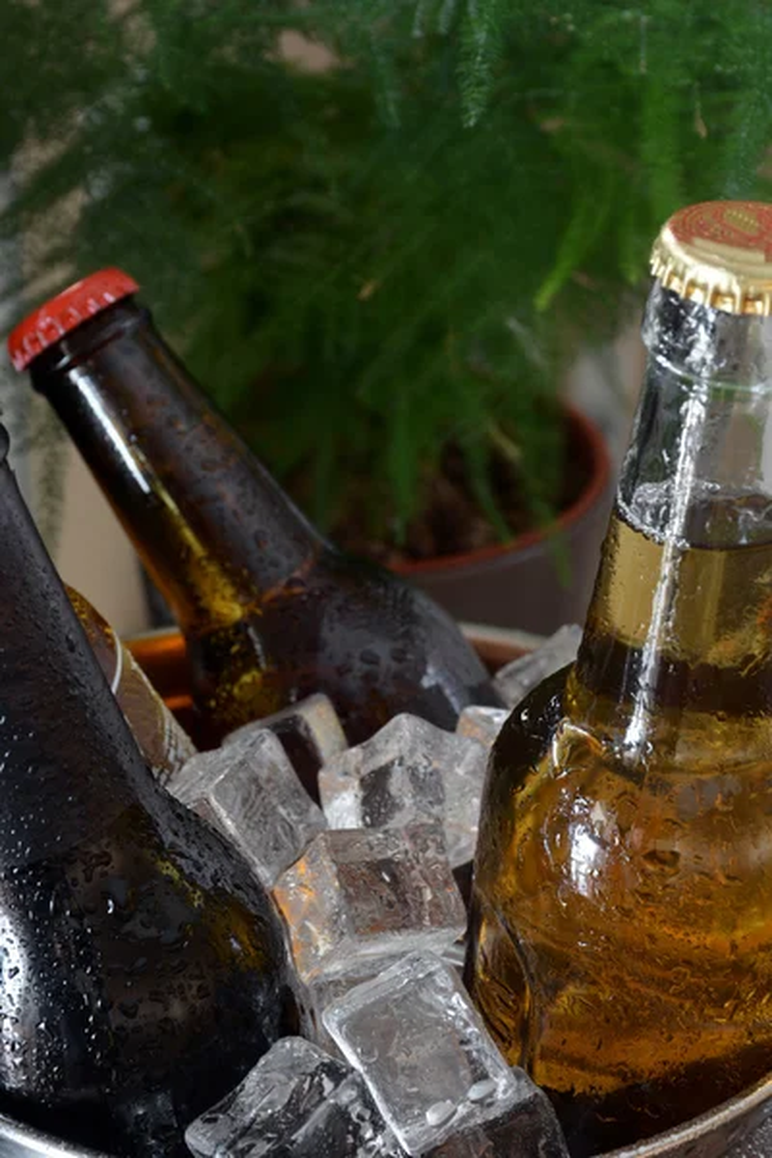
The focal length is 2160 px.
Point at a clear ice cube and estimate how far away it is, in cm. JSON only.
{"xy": [367, 898], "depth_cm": 43.4}
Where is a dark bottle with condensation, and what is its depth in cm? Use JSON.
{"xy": [234, 537], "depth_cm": 50.0}
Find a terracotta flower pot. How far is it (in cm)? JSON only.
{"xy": [531, 556], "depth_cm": 70.3}
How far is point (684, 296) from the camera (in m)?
0.365
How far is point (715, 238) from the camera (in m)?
0.368
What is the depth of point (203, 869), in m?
0.422
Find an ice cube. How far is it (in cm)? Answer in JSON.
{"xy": [423, 1052], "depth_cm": 40.4}
